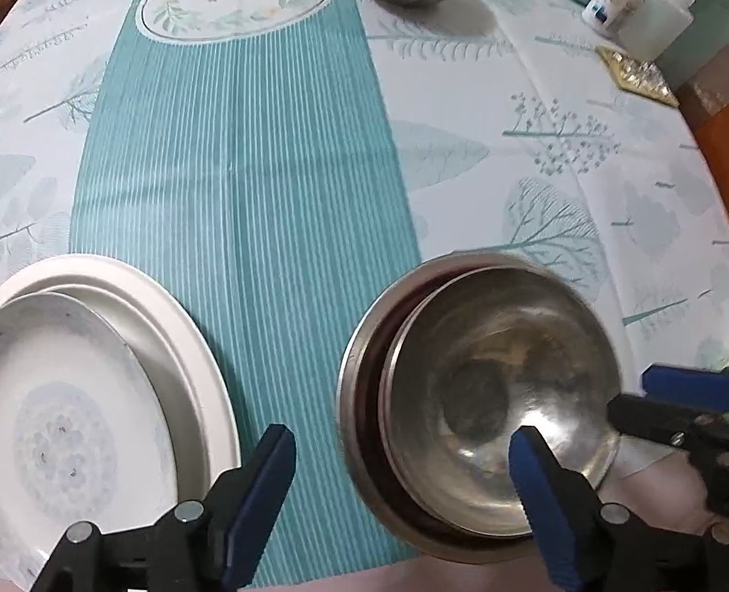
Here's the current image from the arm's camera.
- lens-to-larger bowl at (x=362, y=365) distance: 163 mm
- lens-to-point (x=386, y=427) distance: 147 mm
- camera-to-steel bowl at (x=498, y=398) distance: 165 mm
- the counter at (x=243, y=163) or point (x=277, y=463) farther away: The counter at (x=243, y=163)
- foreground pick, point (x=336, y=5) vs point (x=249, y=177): Point (x=249, y=177)
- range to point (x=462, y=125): 273 mm
